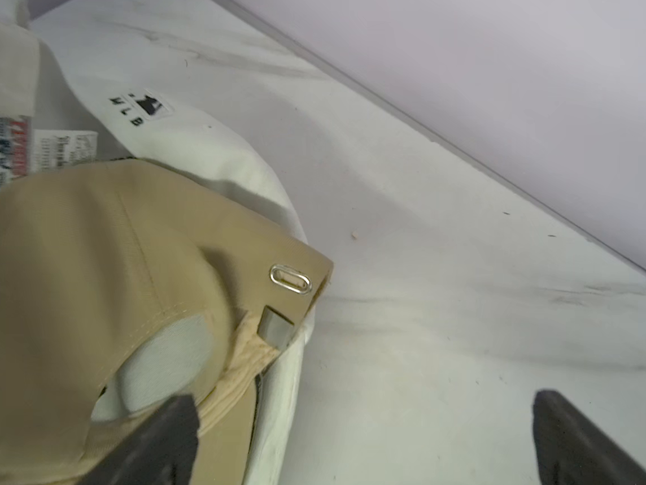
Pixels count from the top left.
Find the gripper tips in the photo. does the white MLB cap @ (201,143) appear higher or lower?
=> Higher
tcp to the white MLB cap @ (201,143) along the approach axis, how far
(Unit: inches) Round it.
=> 6 inches
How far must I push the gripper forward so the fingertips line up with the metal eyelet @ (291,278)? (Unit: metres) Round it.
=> 0.10 metres
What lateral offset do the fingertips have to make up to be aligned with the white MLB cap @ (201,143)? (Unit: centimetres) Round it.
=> Left: 10 centimetres
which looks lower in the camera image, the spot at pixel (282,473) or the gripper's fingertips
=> The spot at pixel (282,473)
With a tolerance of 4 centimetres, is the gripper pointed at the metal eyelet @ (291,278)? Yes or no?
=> No
